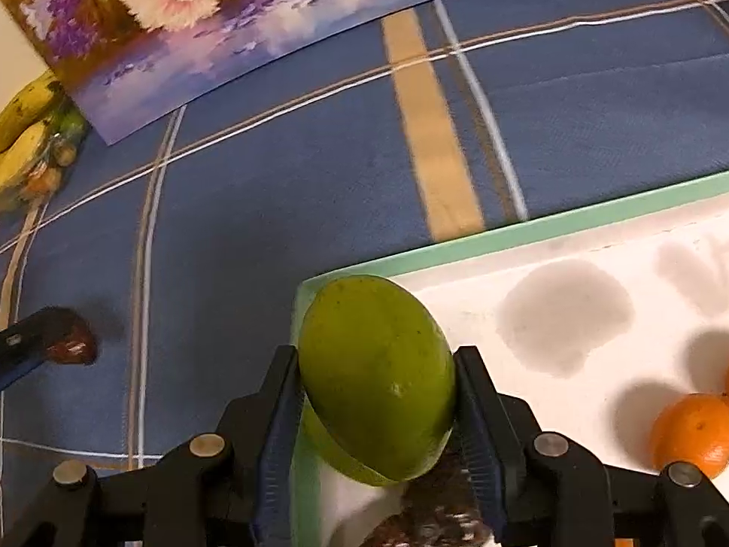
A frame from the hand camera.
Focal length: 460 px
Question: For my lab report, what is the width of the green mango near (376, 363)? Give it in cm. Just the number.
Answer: 3.5

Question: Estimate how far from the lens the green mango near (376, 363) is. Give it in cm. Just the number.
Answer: 9.7

